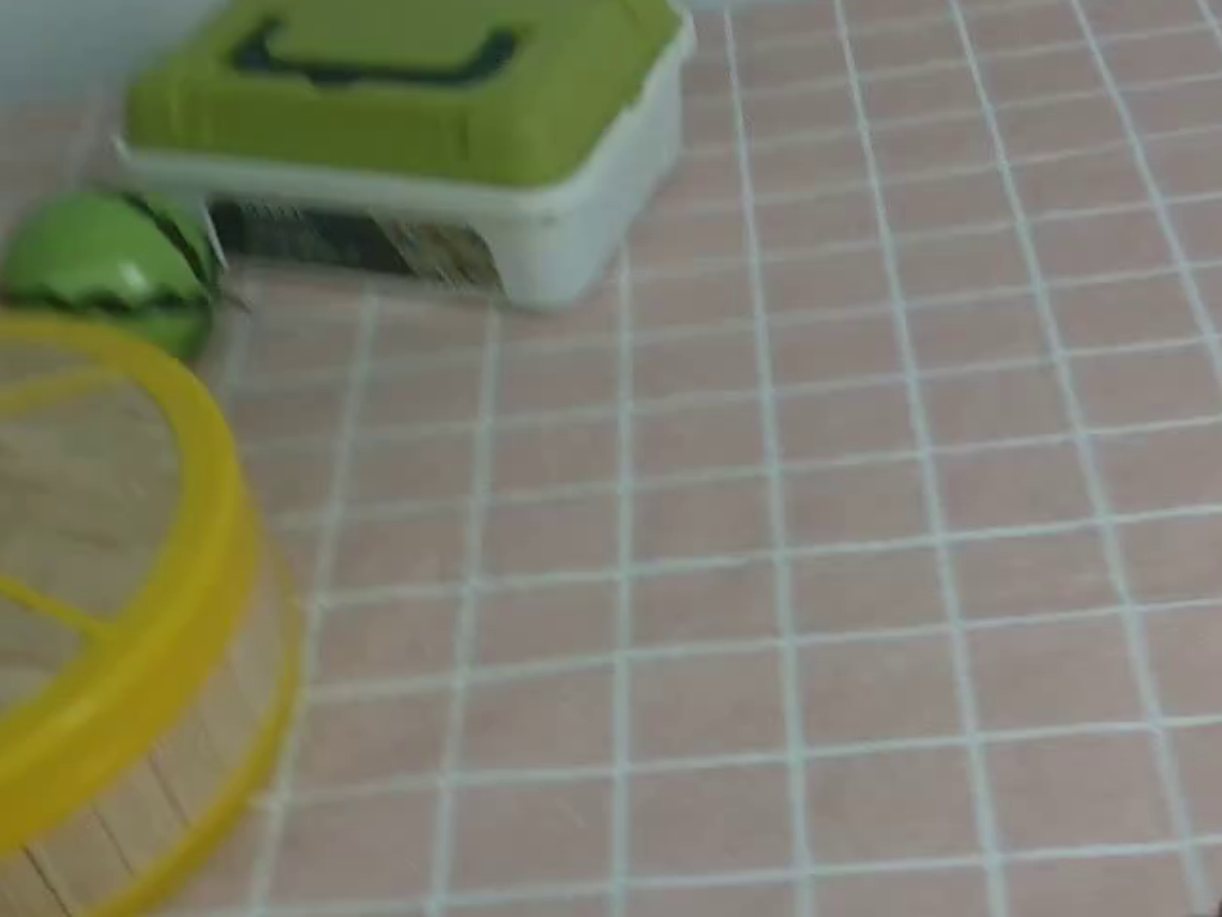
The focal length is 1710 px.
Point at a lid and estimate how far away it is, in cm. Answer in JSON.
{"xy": [383, 67], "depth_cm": 61.0}
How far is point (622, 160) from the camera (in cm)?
61.9
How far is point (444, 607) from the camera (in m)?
0.533
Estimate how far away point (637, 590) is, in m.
0.526
